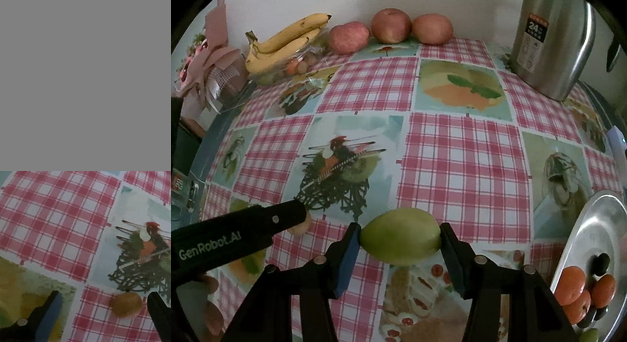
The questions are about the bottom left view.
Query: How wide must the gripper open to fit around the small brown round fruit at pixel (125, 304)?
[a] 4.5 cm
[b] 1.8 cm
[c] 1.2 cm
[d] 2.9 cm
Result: [d]
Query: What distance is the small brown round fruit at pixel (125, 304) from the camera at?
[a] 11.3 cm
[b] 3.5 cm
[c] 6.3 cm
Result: [a]
